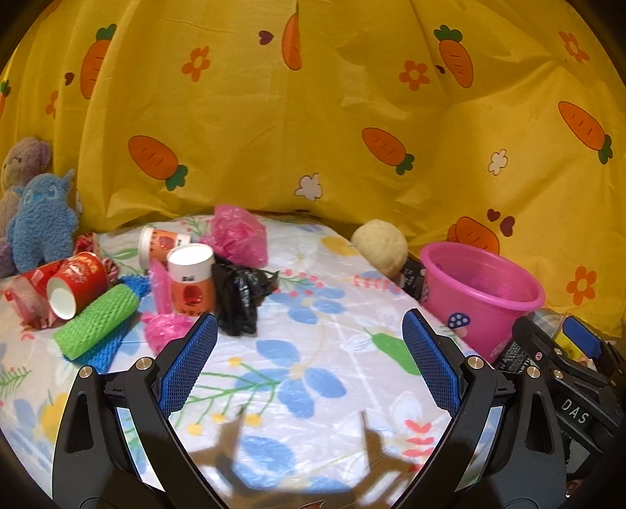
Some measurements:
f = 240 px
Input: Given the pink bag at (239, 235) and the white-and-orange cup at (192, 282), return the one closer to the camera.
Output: the white-and-orange cup
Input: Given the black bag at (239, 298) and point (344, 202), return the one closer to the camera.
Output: the black bag at (239, 298)
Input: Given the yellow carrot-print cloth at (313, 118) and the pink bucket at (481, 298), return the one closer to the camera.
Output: the pink bucket
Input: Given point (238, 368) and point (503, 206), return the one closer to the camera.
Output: point (238, 368)
